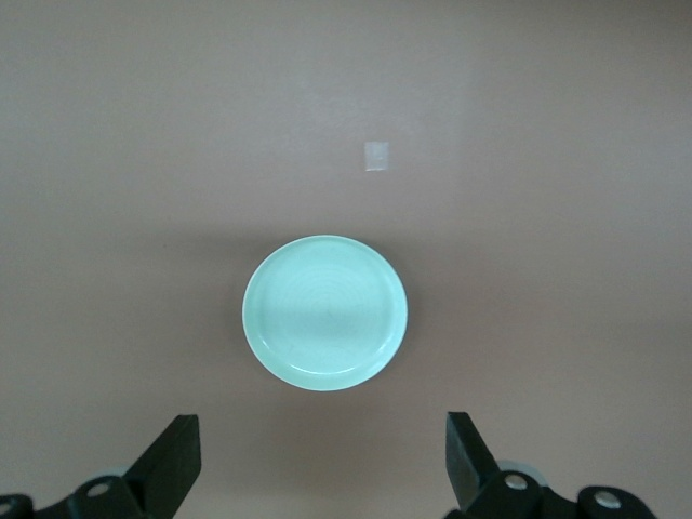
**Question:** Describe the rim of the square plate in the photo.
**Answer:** The plate is not square; it is round, with a smooth circular rim.

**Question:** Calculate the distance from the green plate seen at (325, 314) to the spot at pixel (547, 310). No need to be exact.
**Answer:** 27 centimetres

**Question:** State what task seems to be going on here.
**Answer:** The gripper seems to be open and approaching a dish, possibly to pick it up.

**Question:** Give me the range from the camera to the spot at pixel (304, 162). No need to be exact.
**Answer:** Around 45 centimetres.

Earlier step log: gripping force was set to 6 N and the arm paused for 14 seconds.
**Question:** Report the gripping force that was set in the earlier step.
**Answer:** The gripping force was set to 6 N.

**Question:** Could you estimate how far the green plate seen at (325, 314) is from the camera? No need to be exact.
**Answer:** Roughly 48 centimetres.

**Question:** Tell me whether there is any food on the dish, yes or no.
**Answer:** No, there is no food on the dish.

